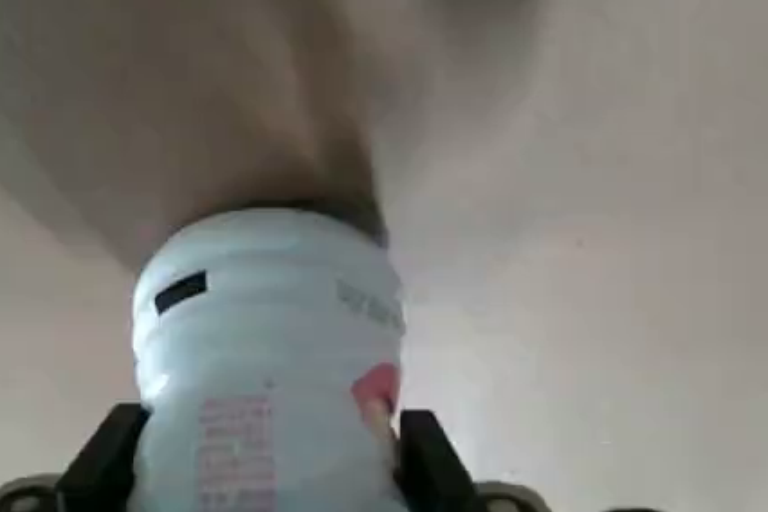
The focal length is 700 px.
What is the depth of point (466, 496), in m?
0.11
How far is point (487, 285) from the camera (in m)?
0.19
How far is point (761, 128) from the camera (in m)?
0.14
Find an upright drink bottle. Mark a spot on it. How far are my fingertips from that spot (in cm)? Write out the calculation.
Where the fingertips would meet: at (279, 433), depth ≈ 15.6 cm
Upright drink bottle: at (264, 449), depth ≈ 11.3 cm
Ahead = object depth − fingertip depth = 11.3 − 15.6 = -4.3 cm
Right of the fingertips ≈ 0.0 cm
Down from the fingertips ≈ -1.1 cm
Total distance = √(ahead² + right² + down²) = √((-4.3)² + 0.0² + (-1.1)²) = 4.4 cm
